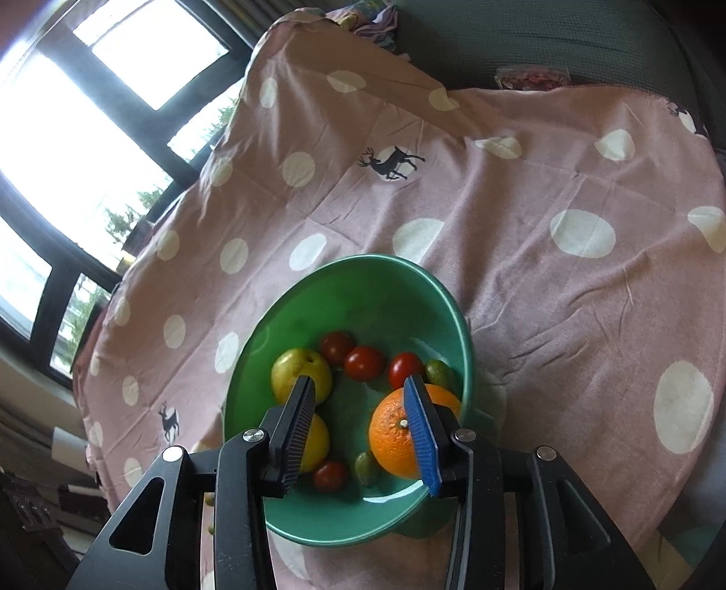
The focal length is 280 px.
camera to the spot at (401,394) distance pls 16.5 cm
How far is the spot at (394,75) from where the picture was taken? 36.9 cm
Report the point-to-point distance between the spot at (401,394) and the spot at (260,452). 10.8 cm
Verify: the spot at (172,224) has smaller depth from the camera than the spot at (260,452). No
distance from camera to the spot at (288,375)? 21.8 cm
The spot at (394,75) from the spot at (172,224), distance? 53.8 cm
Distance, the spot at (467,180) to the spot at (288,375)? 30.6 cm
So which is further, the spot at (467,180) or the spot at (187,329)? The spot at (187,329)
